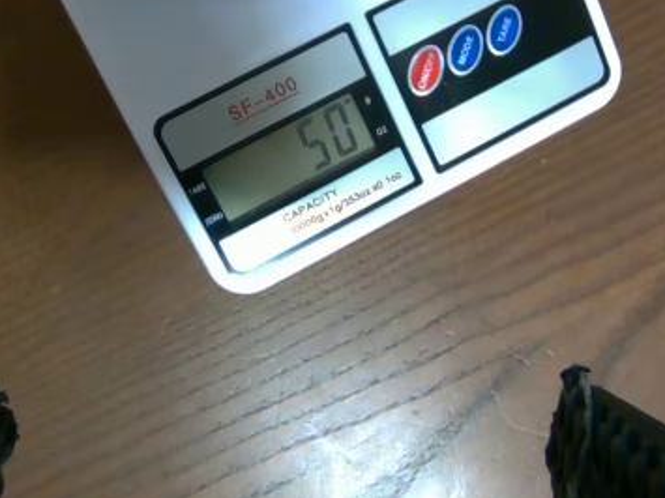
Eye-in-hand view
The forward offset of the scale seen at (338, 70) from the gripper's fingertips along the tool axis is 114 mm.
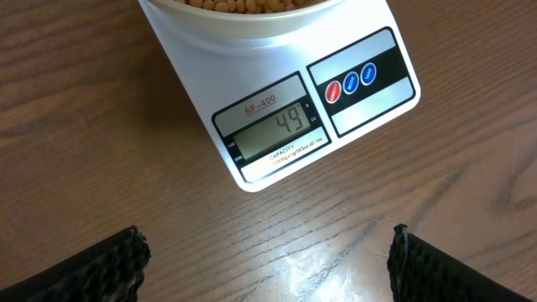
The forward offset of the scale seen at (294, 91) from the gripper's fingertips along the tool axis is 114 mm.
